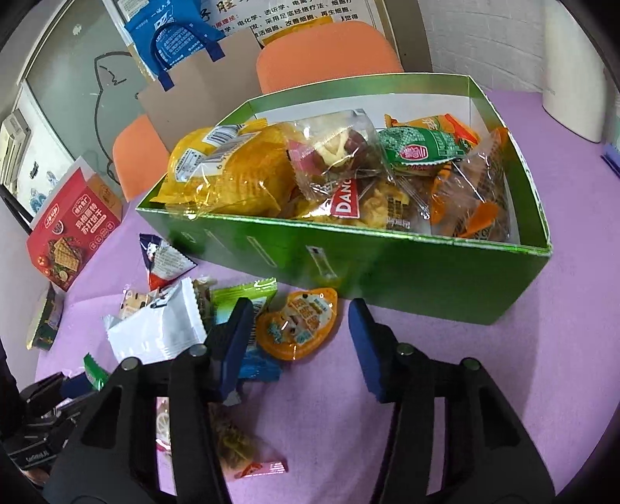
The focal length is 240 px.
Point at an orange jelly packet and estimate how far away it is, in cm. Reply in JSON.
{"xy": [291, 333], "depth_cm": 12.2}
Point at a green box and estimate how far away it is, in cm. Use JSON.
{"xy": [457, 278], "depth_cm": 7.6}
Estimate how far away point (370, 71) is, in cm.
44.4
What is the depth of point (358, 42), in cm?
40.8
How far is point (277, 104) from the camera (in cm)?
26.7
